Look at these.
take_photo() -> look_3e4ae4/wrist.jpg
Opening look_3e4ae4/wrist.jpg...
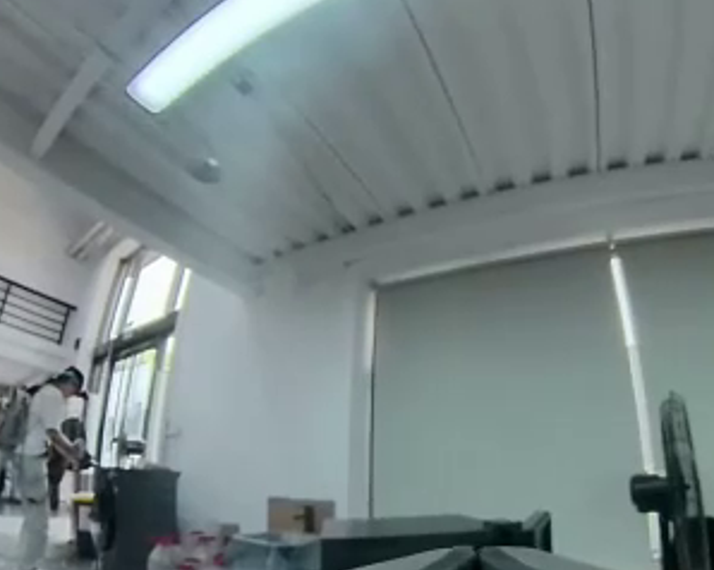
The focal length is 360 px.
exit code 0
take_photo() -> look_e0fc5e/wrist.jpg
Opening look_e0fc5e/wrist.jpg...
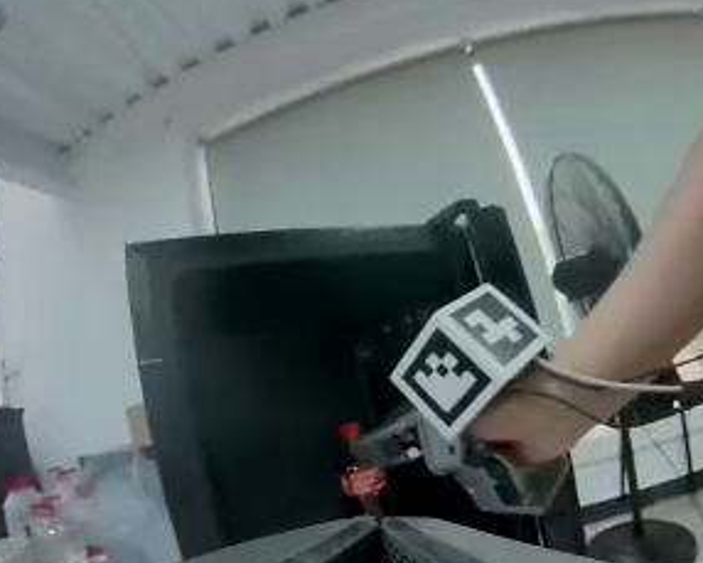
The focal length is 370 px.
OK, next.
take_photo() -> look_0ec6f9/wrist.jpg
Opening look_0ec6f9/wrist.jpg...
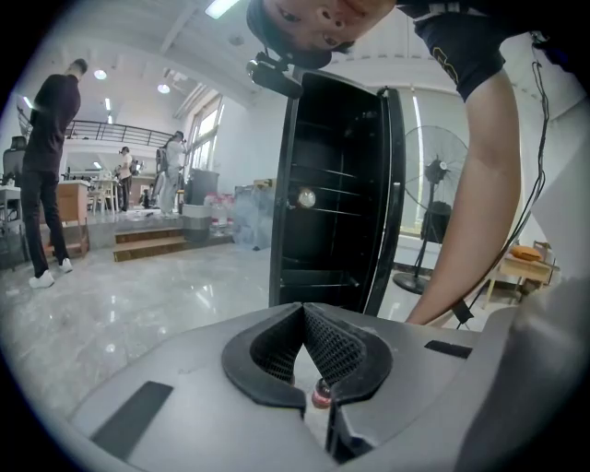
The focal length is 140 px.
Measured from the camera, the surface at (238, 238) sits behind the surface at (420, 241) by 0.66 meters.
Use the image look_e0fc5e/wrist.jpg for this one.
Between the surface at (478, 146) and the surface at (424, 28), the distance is 0.84 meters.
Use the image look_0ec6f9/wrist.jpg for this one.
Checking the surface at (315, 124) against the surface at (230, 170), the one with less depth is the surface at (315, 124).
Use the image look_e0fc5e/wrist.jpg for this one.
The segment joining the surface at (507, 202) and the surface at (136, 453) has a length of 2.28 meters.
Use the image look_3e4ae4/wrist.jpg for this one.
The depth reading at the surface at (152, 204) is 2.90 meters.
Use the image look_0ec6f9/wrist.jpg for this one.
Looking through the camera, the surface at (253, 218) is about 1.85 meters away.
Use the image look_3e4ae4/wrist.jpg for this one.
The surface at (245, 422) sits 2.96 meters from the camera.
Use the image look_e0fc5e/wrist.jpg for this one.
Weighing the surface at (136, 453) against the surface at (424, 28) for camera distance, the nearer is the surface at (136, 453).
